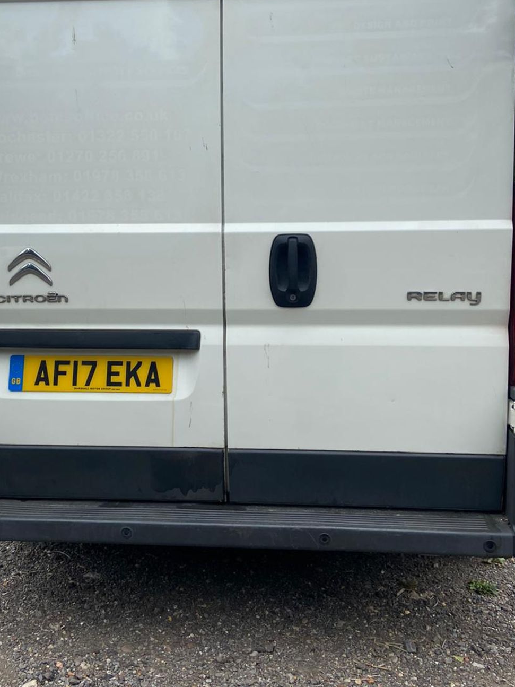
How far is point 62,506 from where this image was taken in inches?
122

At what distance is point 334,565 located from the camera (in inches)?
149

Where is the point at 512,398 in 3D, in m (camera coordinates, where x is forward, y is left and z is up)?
(2.89, -0.88, -0.19)

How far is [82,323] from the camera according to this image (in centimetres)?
298

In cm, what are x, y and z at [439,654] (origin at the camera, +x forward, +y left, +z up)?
(316, -67, -115)

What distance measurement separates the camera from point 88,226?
9.51 feet

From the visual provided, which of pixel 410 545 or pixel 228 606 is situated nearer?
pixel 410 545

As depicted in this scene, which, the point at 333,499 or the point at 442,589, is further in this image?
the point at 442,589

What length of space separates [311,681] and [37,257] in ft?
5.91

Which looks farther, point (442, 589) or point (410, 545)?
point (442, 589)

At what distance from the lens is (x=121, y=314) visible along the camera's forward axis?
2962 mm

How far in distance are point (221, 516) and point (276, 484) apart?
231 mm

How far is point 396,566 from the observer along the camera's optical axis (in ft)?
12.5

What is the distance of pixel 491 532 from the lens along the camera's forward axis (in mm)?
2902

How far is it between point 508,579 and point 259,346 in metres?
1.69

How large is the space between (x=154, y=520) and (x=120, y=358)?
60 centimetres

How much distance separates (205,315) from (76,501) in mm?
891

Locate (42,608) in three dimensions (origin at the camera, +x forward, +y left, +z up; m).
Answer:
(3.46, 0.90, -1.11)

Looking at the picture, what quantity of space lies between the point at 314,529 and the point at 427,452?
0.49 meters

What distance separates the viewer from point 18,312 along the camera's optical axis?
298 centimetres

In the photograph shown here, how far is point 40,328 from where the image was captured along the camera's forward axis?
2.99 m
